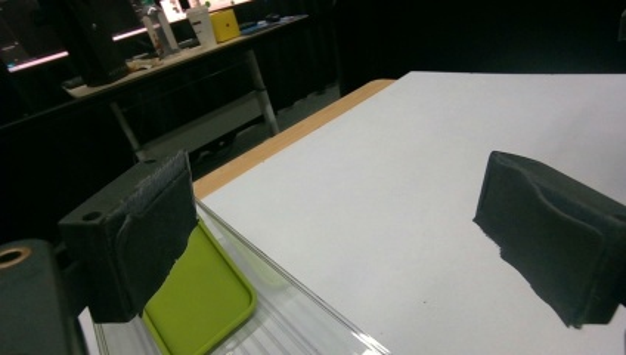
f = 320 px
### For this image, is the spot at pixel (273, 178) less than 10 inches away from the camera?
No.

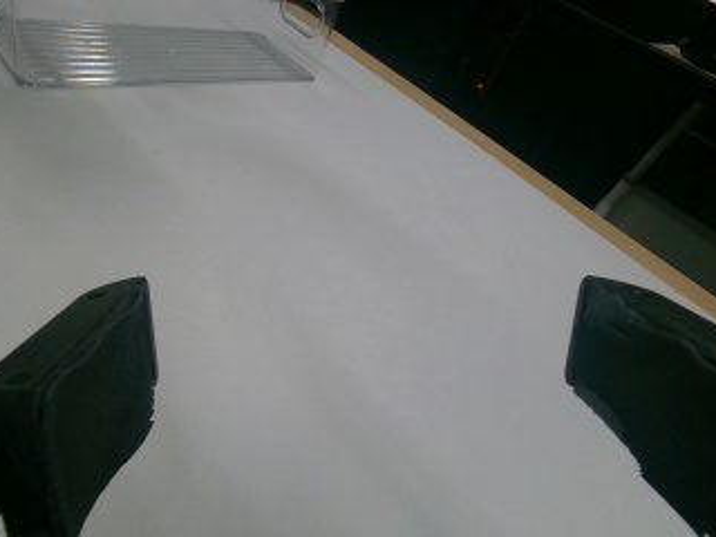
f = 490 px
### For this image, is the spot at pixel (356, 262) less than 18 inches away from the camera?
Yes.

